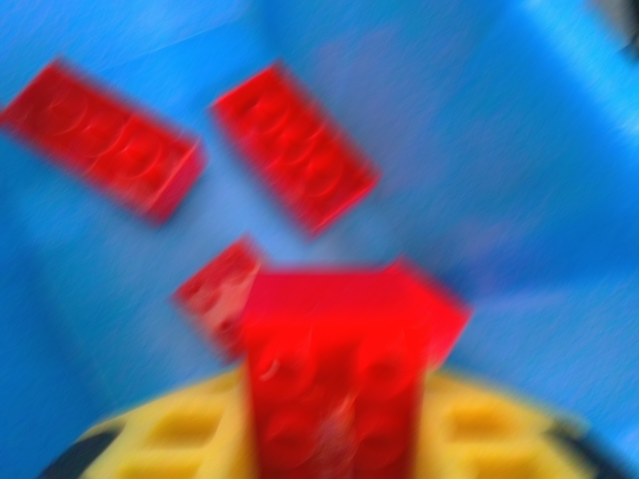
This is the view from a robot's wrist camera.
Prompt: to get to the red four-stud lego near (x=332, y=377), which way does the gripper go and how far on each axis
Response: right 0.0 cm, up 2.2 cm, back 1.9 cm

